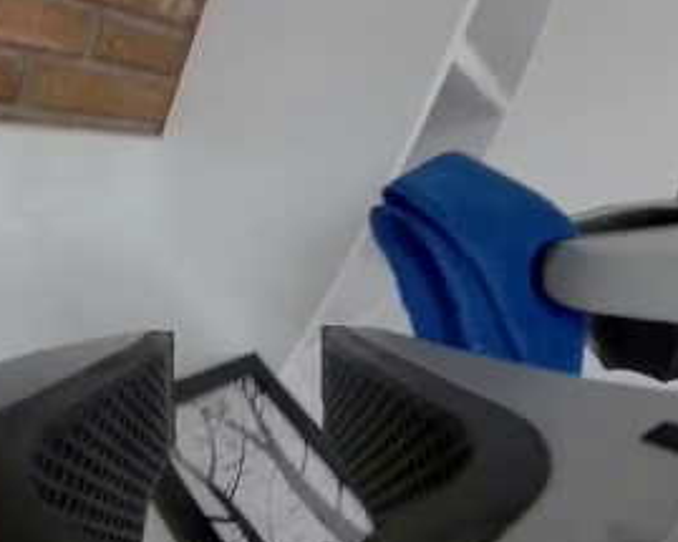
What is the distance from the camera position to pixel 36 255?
0.242 m

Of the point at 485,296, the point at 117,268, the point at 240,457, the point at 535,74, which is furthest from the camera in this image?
the point at 535,74

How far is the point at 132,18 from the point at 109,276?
0.861 ft

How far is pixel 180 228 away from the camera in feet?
1.086

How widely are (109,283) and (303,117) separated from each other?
0.197 m

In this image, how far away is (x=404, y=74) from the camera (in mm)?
201

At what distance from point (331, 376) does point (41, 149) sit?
0.293m

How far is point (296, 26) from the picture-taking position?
22.6 cm

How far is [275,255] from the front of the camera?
276mm

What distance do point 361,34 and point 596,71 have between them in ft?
2.033

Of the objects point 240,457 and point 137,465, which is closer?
point 137,465

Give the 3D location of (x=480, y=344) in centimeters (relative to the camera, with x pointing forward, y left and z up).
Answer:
(15.7, -5.5, -3.0)

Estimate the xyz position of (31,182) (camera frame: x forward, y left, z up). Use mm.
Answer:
(249, 255, 57)

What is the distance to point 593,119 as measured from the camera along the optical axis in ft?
2.008

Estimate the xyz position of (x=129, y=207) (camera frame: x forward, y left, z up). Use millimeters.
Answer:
(350, 212, 55)

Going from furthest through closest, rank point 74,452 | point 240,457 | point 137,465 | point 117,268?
point 117,268
point 240,457
point 137,465
point 74,452

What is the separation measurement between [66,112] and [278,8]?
252 mm

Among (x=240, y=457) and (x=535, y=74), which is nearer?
(x=240, y=457)

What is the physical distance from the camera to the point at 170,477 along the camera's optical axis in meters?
0.182

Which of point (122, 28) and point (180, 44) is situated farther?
point (180, 44)

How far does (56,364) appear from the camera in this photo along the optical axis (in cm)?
6.8

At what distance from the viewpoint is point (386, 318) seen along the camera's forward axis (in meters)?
0.439

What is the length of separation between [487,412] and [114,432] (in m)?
0.070
